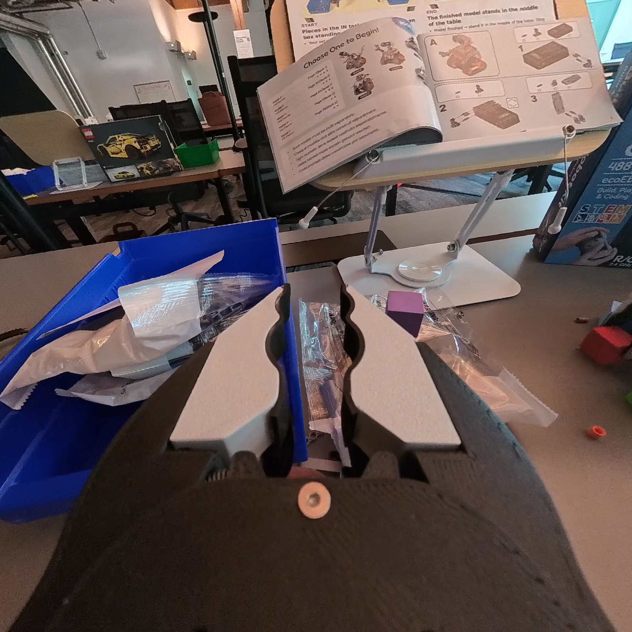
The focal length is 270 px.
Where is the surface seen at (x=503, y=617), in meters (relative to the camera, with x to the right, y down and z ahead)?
(0.026, 0.042, 0.037)

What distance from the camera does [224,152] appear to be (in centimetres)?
185.8

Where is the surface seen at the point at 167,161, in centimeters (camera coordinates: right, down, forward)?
(-83.0, -86.3, 147.7)

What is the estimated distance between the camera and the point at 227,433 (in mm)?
64

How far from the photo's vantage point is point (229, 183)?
3831 millimetres

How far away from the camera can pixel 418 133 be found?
0.24 metres

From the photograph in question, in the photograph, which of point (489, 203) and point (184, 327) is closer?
point (184, 327)

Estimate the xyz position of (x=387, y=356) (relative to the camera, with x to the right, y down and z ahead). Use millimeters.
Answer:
(24, 13, 87)

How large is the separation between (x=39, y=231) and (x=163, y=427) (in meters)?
0.86

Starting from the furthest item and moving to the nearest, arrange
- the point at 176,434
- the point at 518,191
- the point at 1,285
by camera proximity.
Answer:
the point at 518,191 → the point at 1,285 → the point at 176,434

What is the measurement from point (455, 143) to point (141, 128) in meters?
1.72

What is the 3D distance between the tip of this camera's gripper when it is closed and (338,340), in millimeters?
140

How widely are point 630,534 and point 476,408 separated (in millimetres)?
212

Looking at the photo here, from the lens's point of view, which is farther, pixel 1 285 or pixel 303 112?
pixel 1 285

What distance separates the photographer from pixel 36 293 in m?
0.42

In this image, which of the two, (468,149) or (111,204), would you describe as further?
(111,204)

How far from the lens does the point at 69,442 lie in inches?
8.61

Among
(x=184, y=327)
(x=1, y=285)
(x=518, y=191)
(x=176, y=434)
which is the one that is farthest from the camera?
(x=518, y=191)

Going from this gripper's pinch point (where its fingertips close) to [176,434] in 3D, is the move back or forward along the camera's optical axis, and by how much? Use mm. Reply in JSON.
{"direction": "back", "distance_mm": 87}

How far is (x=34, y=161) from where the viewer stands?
149.8cm

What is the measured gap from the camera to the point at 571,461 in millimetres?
199

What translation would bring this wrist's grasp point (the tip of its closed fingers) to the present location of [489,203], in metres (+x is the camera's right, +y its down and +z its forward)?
(0.219, -0.126, 0.183)

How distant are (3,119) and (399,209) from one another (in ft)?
8.70

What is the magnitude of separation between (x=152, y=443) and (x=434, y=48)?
398 millimetres

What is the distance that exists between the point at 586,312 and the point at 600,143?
0.18 m

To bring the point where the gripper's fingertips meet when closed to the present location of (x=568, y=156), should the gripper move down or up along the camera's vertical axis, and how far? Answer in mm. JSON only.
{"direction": "up", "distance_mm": 150}

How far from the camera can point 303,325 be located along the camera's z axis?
11.63 inches
